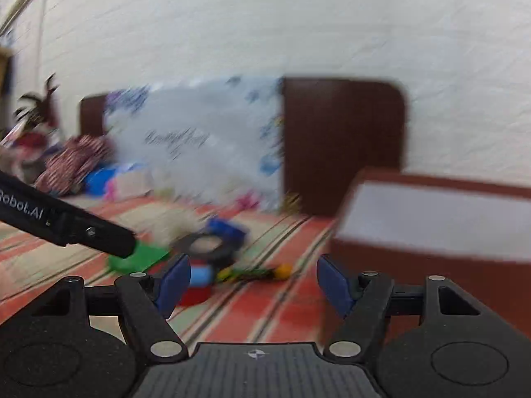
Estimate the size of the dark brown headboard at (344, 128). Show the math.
Physical span ≈ 17.5 cm
Edge pixels: (344, 79), (344, 194)
Span in pixels = 194 - 79 = 115 px
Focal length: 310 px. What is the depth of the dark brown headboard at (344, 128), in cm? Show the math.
Depth = focal length × physical span / span in pixels = 310 × 17.5 / 115 = 47.2 cm
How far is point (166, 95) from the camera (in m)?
0.57
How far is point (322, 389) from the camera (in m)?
0.04
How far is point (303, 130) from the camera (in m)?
0.47
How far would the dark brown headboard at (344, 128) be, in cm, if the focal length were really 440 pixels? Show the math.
Depth = focal length × physical span / span in pixels = 440 × 17.5 / 115 = 67.0 cm
